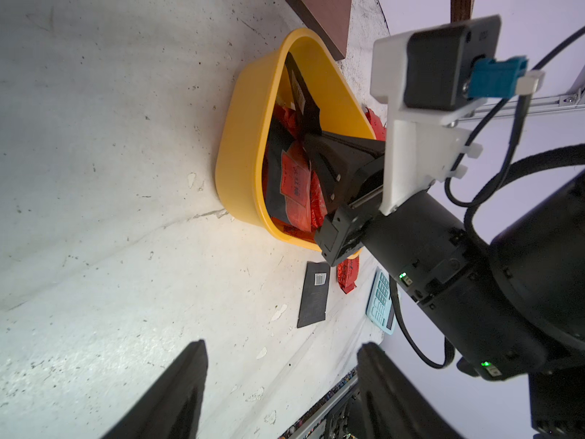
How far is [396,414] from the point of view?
6.7cm

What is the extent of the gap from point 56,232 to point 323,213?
21.1 centimetres

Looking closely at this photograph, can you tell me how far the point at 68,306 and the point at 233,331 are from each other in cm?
14.5

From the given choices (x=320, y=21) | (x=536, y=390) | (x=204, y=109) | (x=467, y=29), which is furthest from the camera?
(x=320, y=21)

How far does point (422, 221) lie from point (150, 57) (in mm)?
206

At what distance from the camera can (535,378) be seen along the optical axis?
14.7 cm

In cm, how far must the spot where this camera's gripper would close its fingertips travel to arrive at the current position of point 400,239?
10.6

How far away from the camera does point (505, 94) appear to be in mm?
103

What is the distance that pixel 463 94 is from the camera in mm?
110

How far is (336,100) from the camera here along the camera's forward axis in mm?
274

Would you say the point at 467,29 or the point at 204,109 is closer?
the point at 467,29

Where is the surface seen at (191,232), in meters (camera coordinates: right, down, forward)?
(-0.083, 0.010, 0.201)

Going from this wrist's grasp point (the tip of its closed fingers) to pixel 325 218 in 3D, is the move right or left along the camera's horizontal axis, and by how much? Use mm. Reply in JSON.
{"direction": "right", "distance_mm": 28}

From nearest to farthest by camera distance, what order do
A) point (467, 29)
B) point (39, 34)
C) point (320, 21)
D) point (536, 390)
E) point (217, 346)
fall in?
point (467, 29) → point (39, 34) → point (536, 390) → point (217, 346) → point (320, 21)

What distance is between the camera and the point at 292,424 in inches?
14.96

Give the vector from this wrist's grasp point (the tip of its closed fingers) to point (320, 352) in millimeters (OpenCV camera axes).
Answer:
(51, 163, 331)

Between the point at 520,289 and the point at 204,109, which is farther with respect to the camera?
the point at 204,109

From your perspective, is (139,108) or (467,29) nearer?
(467,29)

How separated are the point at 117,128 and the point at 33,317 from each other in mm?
109

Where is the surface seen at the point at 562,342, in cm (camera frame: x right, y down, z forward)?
(11.8, 5.0, 11.1)

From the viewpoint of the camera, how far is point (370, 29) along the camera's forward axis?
46.0cm

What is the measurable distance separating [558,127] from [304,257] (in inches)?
31.16

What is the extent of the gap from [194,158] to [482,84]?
184 millimetres

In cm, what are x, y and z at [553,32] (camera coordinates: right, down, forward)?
(50.3, -33.8, 48.4)

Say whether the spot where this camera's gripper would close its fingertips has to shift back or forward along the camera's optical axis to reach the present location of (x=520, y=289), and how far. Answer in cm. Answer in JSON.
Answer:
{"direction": "forward", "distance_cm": 1.9}

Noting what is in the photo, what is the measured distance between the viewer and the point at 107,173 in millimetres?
149

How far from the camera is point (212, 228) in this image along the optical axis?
0.714ft
